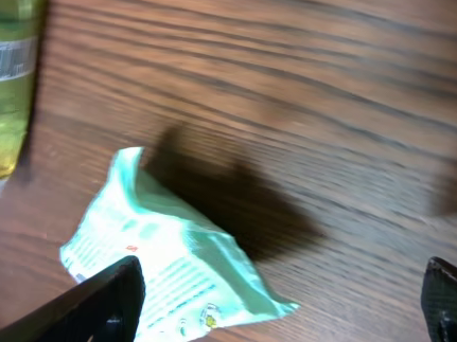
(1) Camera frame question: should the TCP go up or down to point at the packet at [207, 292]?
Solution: down
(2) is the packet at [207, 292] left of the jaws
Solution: yes
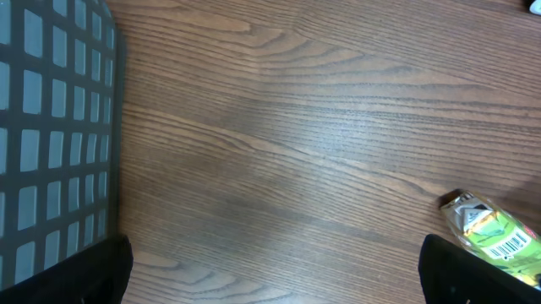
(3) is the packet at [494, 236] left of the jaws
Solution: no
